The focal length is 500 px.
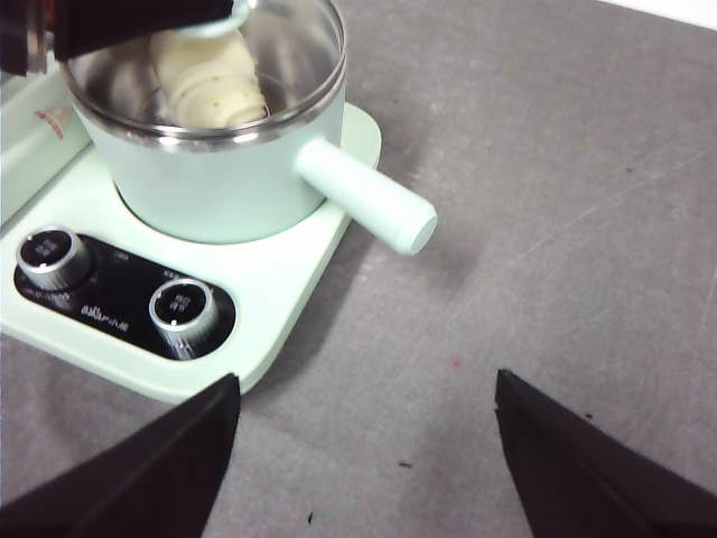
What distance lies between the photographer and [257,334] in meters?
0.284

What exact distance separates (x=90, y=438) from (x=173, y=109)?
0.655 ft

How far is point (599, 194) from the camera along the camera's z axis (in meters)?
0.442

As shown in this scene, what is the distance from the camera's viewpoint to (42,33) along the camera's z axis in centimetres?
22.1

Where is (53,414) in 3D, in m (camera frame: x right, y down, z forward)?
(-0.188, 0.088, 0.304)

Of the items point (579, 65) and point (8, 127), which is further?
point (579, 65)

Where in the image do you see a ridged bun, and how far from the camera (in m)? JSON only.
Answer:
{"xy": [214, 79], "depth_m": 0.293}

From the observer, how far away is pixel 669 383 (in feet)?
1.145

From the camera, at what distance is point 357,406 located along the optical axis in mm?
323

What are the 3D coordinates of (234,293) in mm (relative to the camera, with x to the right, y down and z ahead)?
(-78, 15, 298)

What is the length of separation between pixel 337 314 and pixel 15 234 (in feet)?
0.675

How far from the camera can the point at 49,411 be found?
0.305 meters

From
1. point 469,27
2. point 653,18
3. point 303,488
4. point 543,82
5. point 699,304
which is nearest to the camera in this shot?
point 303,488

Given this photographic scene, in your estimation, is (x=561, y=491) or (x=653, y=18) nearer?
(x=561, y=491)

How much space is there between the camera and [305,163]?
281mm

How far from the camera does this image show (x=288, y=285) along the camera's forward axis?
30.4 centimetres

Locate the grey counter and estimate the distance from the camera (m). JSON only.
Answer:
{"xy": [560, 225], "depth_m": 0.419}

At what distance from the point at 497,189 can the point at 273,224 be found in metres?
0.214

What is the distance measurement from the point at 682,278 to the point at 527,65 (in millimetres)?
274
